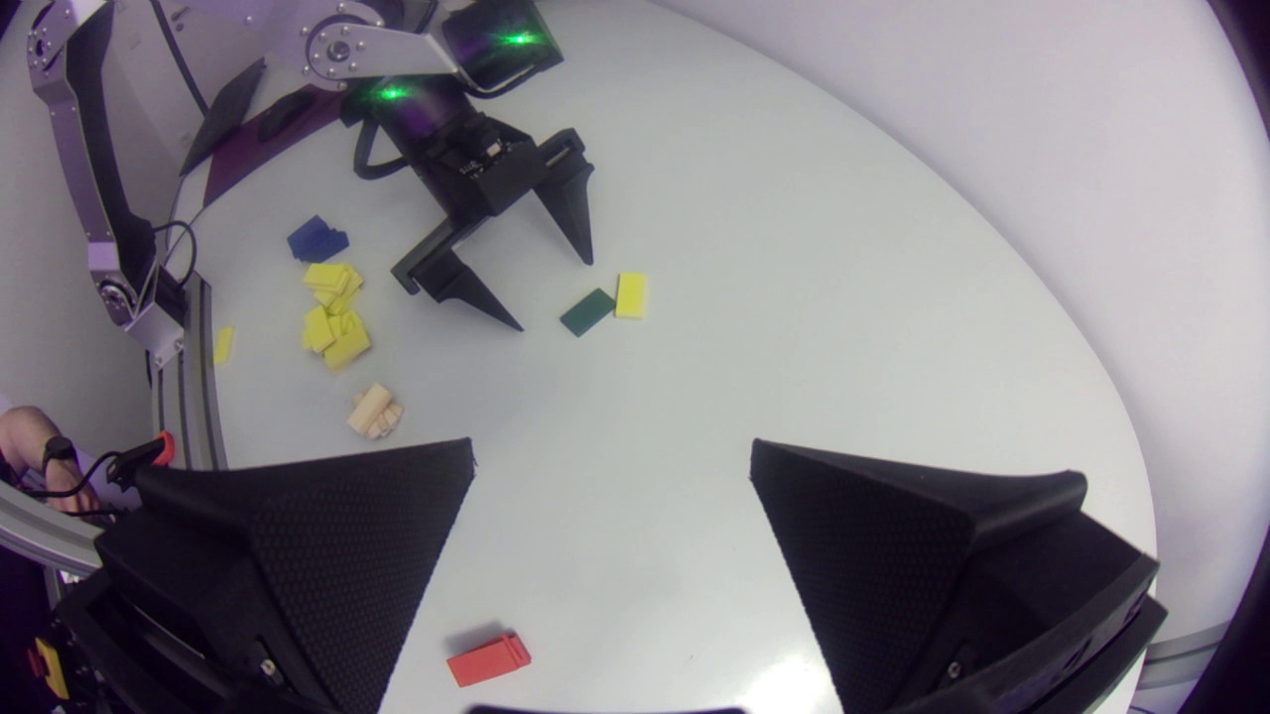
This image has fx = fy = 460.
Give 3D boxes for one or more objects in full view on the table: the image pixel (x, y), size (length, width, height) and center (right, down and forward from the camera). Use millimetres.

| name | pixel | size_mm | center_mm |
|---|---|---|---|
| red block | [505, 654] | [51, 22, 24] | [-88, 192, 228] |

